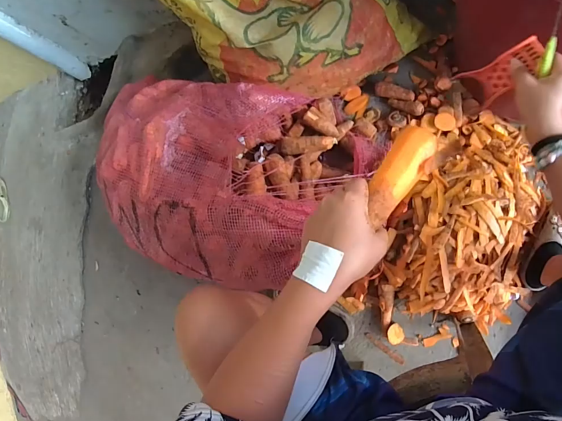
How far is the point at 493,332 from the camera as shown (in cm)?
64.4

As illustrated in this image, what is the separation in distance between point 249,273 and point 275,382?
41.6cm

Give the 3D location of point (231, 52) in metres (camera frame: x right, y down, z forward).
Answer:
(-0.119, -0.331, 0.685)

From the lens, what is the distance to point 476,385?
13.76 inches

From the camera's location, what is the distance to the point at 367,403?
0.362 metres

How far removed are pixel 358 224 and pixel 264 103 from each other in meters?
0.475

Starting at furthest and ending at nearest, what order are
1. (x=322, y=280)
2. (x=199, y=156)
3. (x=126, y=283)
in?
(x=126, y=283) → (x=199, y=156) → (x=322, y=280)

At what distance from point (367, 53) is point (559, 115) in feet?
1.660

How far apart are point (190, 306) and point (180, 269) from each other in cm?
39.8

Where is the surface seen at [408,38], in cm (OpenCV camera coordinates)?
(27.6, -41.8, 72.3)

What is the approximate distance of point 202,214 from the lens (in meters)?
0.657

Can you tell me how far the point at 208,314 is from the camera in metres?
0.360

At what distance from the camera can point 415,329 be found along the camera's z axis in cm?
72.2

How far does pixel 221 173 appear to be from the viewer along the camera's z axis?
67.5 cm

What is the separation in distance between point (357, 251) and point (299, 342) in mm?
98

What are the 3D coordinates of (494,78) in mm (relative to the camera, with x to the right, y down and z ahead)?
(229, -158, 323)

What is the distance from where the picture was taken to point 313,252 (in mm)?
310

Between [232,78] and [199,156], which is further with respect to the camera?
[232,78]

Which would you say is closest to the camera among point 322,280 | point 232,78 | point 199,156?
point 322,280

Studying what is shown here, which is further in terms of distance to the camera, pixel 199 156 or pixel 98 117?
pixel 98 117

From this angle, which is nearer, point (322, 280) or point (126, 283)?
point (322, 280)

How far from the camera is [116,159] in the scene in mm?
708

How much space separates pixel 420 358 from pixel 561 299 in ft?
1.574
